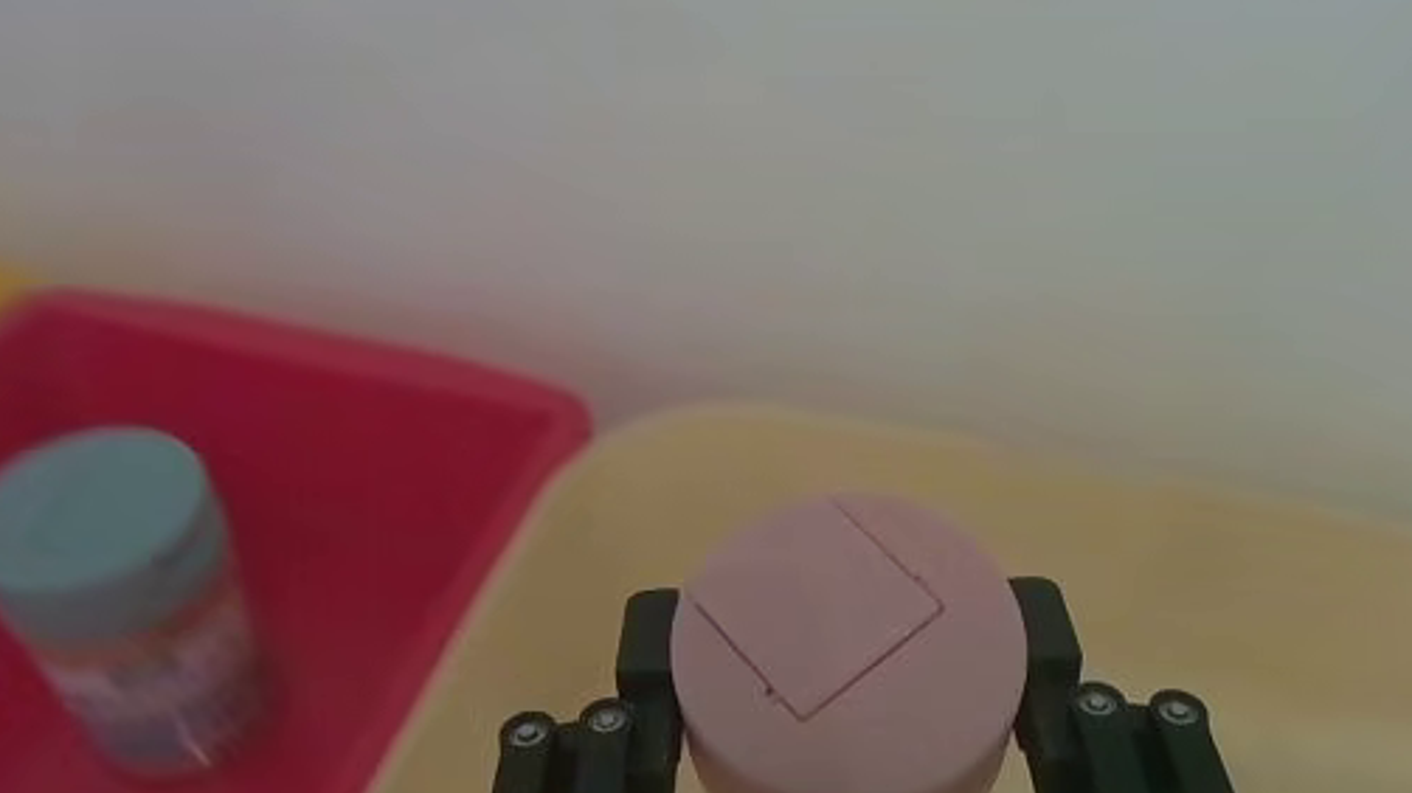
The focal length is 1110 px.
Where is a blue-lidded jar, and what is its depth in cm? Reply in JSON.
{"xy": [94, 544], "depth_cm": 23.7}
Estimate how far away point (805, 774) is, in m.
0.14
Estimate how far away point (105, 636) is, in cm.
24.1
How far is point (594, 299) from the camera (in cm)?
33.7
